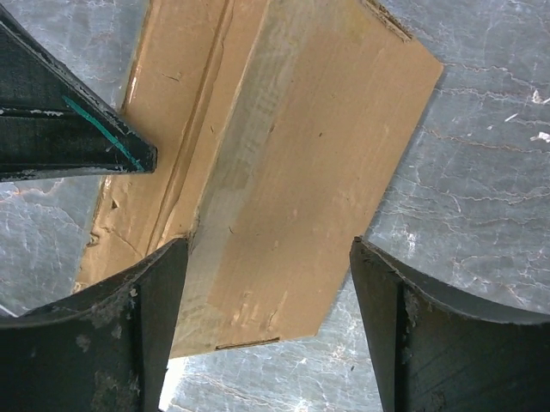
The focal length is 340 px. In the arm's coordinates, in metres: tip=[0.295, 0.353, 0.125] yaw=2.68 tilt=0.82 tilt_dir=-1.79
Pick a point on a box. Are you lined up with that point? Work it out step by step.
Box: pixel (279, 107)
Where the gripper would land if lowered straight down: (284, 234)
Gap right in the image ≈ 0.004 m
Gap up in the image ≈ 0.061 m
Image right, in the arm's axes = (cos(yaw), sin(yaw)) = (cos(2.68), sin(2.68)) = (-0.895, 0.445)
Image up, in the arm's axes = (-sin(yaw), cos(yaw)) = (-0.445, -0.895)
Move = gap right × image right + gap up × image up = 0.004 × (-0.895, 0.445) + 0.061 × (-0.445, -0.895) = (-0.031, -0.053) m
New position = tip + move = (0.295, 0.353) + (-0.031, -0.053) = (0.264, 0.300) m
Distance to move = √((-0.031)² + (-0.053)²) = 0.061 m
Lined up (within 0.02 m)? 0.061 ≥ 0.02, so no
